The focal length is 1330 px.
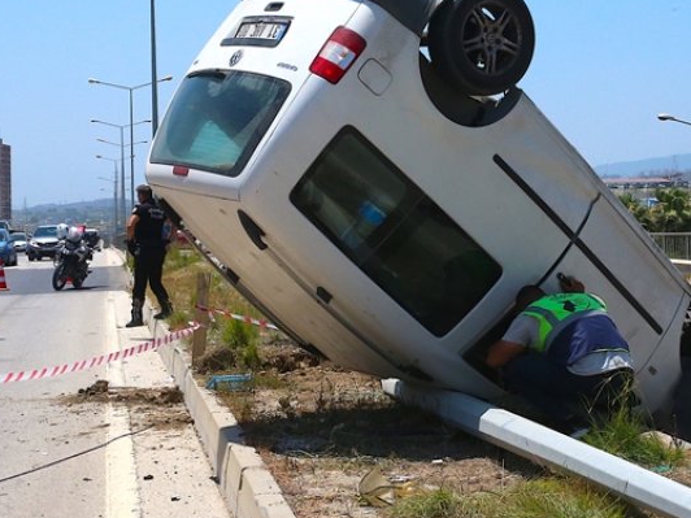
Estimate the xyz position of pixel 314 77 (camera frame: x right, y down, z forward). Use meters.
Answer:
(-0.16, -0.96, 7.05)

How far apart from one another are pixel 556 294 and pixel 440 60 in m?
1.56

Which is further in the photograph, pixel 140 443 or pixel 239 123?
pixel 140 443

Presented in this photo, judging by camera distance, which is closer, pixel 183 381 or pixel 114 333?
pixel 183 381

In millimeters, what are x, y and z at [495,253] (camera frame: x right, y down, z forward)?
(871, -30, 7689)

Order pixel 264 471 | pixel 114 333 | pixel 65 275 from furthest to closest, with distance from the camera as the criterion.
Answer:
1. pixel 65 275
2. pixel 114 333
3. pixel 264 471

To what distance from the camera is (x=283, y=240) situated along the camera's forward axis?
7.29m

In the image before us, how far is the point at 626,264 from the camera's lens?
26.8ft

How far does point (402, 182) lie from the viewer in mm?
7376

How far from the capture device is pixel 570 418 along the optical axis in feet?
23.9

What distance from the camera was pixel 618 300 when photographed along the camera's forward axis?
813 centimetres

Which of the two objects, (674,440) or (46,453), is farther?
(46,453)

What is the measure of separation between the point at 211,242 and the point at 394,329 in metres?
1.25

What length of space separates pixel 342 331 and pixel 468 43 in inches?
78.1

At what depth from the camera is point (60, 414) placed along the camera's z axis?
11093mm

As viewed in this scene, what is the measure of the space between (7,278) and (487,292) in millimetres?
35562

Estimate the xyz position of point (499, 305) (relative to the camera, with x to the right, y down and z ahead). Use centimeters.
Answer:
(90, 28, 778)

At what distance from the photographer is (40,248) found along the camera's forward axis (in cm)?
5758

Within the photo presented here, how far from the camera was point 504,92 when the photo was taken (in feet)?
25.0

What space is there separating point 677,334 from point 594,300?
3.89ft

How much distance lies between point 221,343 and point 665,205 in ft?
213

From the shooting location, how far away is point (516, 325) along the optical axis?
7.41m

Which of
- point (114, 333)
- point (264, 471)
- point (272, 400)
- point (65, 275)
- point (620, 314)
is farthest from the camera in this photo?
point (65, 275)
